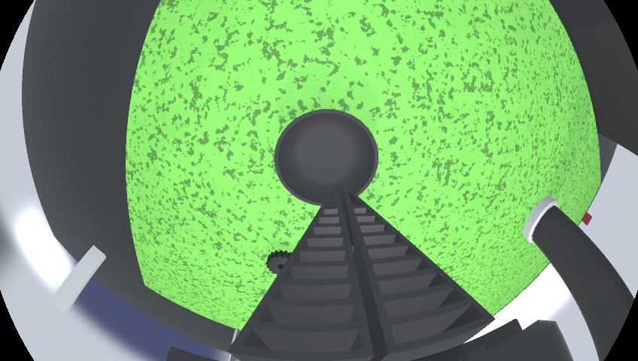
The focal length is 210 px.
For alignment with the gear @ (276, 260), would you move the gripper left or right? Left, as far as I can tell.
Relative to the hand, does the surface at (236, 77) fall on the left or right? left
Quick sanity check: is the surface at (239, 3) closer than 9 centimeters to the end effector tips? nope
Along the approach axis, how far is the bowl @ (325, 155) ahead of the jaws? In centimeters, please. Approximately 8.3 centimeters.
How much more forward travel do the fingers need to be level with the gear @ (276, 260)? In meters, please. Looks like 0.072 meters.
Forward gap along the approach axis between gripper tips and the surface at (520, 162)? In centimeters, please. About 8.3 centimeters along the axis.
